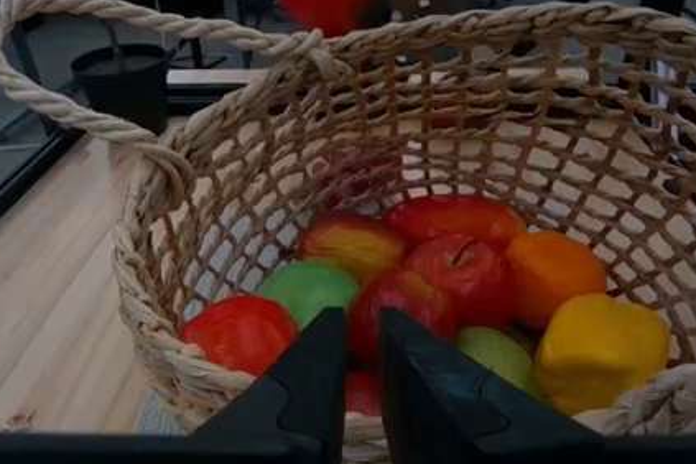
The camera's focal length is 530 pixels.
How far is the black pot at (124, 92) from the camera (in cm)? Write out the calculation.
Physical span ≈ 10.4 cm
Opposite edges: (79, 86), (166, 89)
Apparent span = √((166 − 79)² + (89 − 86)²) = 87 px
Distance = focal length × physical span ÷ apparent span = 530 × 10.4 ÷ 87 = 63.4 cm
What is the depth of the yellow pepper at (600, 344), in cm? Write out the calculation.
Physical span ≈ 7.9 cm
Opposite edges: (540, 385), (651, 311)
Apparent span = √((651 − 540)² + (385 − 311)²) = 133 px
Distance = focal length × physical span ÷ apparent span = 530 × 7.9 ÷ 133 = 31.5 cm
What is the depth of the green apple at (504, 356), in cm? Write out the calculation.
Physical span ≈ 4.6 cm
Opposite edges: (462, 329), (533, 376)
Apparent span = √((533 − 462)² + (376 − 329)²) = 85 px
Distance = focal length × physical span ÷ apparent span = 530 × 4.6 ÷ 85 = 28.7 cm
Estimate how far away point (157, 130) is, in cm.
71.1
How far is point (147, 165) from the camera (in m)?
0.24
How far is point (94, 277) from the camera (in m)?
0.48
